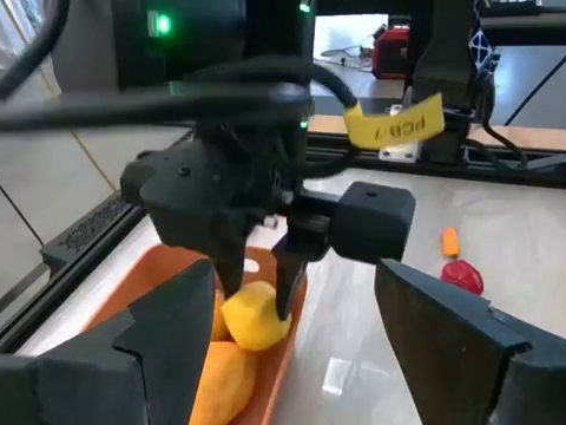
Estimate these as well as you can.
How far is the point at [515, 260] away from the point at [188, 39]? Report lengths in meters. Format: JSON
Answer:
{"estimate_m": 0.389}
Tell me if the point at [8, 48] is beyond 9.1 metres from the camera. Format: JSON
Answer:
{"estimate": false}
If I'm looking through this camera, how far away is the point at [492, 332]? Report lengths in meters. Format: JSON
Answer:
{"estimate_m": 0.067}
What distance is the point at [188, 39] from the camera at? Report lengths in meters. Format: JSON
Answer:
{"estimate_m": 0.144}
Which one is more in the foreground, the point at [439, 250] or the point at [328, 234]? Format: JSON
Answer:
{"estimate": "point at [328, 234]"}
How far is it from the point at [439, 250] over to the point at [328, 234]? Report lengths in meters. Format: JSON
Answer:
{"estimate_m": 0.249}
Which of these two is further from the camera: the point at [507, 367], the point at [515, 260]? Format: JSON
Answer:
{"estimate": "point at [515, 260]"}
